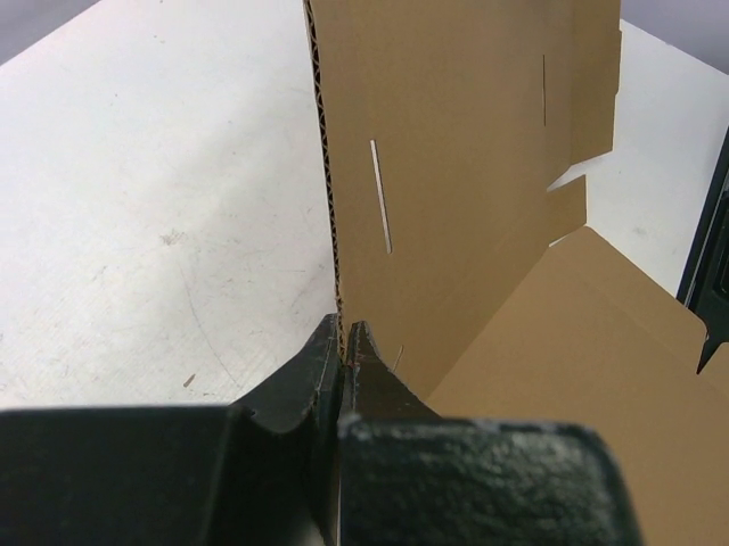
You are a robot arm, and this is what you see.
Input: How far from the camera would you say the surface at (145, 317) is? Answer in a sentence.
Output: The range from the camera to the surface at (145, 317) is 36.9 cm.
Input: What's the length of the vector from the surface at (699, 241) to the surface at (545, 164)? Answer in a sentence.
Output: A straight line from the surface at (699, 241) to the surface at (545, 164) would be 22.4 cm long.
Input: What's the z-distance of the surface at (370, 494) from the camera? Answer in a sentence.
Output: The camera sees the surface at (370, 494) at a depth of 3.0 cm.
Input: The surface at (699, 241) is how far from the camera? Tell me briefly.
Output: The surface at (699, 241) sits 48.5 cm from the camera.
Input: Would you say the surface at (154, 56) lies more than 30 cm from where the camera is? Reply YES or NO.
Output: YES
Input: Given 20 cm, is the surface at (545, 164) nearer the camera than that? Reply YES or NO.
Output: NO
